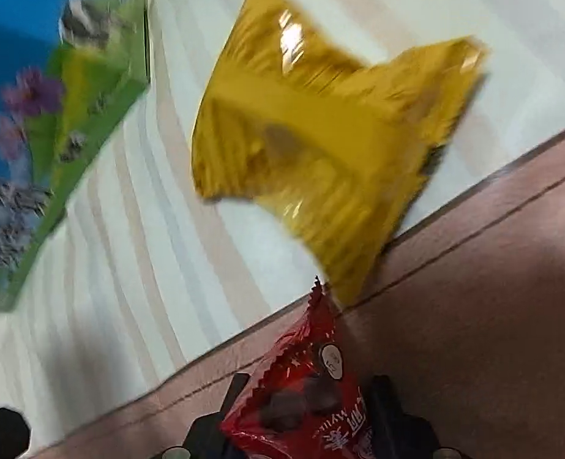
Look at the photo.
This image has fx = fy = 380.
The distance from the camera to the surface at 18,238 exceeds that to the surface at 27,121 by 3.1 inches.
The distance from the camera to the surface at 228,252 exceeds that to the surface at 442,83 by 2.0 inches.
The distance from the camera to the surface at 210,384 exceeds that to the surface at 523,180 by 2.4 inches.
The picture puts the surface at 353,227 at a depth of 4.3 inches.
